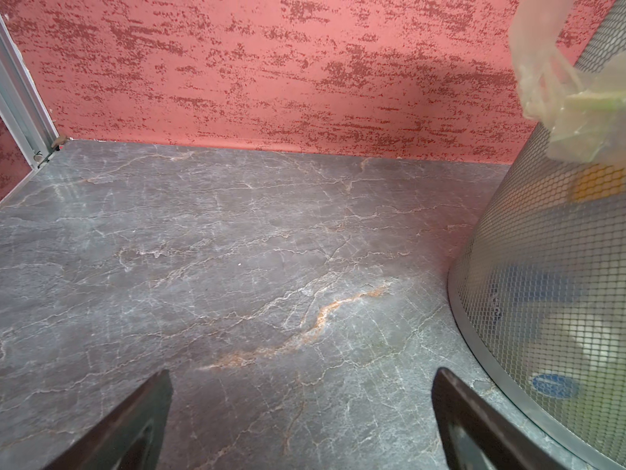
Input: How far do the fingertips need to slide left or right to match up with the plastic bag seen at (610, 113), in mm? Leave out the unit. Use signs: + is right.
Output: +136
Input: Forward gap along the gripper's pointing direction between gripper tips and the plastic bag seen at (610, 113), in mm? Leave out the unit.
Output: 63
Input: Based on the hand-eye camera, up or down to aim at the plastic bag seen at (610, 113)?
Output: up
